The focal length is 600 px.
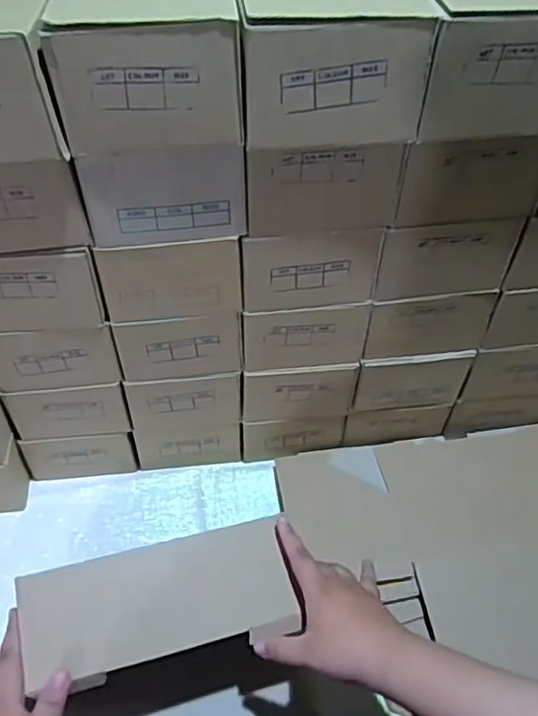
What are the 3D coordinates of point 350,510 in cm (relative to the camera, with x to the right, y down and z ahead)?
(10.2, 19.2, 76.5)

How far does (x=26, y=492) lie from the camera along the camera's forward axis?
81.1cm

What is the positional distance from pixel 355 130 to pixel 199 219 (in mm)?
156

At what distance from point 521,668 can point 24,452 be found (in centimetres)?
62.5

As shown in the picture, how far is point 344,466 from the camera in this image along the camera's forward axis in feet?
2.66

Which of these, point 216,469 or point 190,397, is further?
point 216,469

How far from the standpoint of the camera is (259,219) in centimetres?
55.1

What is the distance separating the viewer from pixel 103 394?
707mm

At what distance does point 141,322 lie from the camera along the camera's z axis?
62.6 cm

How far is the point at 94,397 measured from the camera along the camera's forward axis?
0.71 metres

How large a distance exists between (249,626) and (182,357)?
285 mm

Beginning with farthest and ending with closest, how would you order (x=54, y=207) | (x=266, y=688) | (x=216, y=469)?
(x=216, y=469) > (x=266, y=688) > (x=54, y=207)

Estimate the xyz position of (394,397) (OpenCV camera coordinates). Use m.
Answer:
(0.163, 0.050, 0.785)

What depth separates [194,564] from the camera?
0.57 metres

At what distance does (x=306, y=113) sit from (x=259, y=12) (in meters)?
0.08

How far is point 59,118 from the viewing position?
44.3cm

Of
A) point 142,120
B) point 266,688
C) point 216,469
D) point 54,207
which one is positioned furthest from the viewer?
point 216,469

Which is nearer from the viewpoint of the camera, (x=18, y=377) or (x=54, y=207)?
(x=54, y=207)

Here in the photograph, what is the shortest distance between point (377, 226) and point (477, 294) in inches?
6.58

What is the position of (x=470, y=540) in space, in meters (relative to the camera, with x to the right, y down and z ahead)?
(0.241, 0.219, 0.738)

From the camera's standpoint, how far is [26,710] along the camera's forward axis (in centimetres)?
49.5

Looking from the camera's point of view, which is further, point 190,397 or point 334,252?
point 190,397

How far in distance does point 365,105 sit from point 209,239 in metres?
0.18
